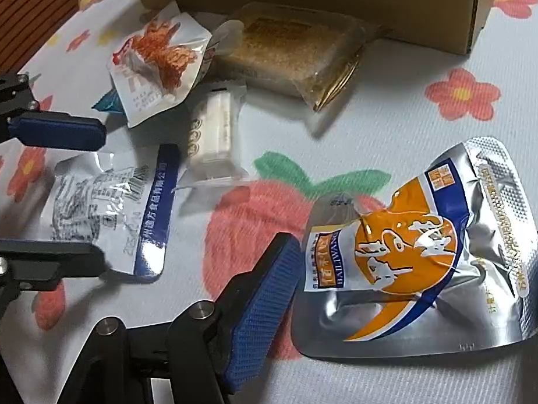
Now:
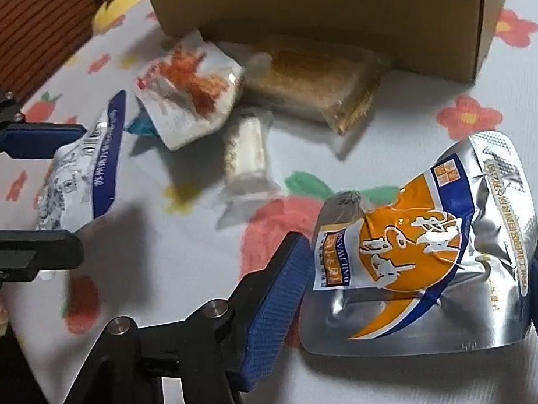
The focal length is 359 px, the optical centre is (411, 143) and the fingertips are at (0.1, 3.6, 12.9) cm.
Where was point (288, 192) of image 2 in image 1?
[257, 176]
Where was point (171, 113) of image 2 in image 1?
[139, 88]
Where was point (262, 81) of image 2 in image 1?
[233, 52]
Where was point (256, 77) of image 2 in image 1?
[227, 47]
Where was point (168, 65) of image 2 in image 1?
[141, 38]
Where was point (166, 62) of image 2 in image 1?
[140, 35]
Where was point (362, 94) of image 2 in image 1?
[342, 66]
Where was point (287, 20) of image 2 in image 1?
out of view
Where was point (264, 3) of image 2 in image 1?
out of view
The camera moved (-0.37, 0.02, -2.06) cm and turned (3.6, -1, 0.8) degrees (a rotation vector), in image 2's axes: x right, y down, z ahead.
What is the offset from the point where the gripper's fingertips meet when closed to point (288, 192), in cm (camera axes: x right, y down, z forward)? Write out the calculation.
Same point in image 1: (257, 176)
Lens distortion: too large to triangulate
Estimated depth ~ 16.1 cm
Right of the camera ~ -5.8 cm
Down from the camera ~ 2.3 cm
Offset = (right, down, depth) - fingertips = (-5.8, 2.3, 16.1) - (0.1, 3.6, 12.9) = (-5.9, -1.3, 3.2) cm
Between the fingers? no
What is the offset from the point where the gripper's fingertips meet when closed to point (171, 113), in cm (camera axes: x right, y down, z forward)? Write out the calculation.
Same point in image 1: (139, 88)
Lens distortion: too large to triangulate
Estimated depth ~ 17.1 cm
Right of the camera ~ -13.7 cm
Down from the camera ~ -1.7 cm
Offset = (right, down, depth) - fingertips = (-13.7, -1.7, 17.1) - (0.1, 3.6, 12.9) = (-13.8, -5.3, 4.2) cm
Between the fingers? no
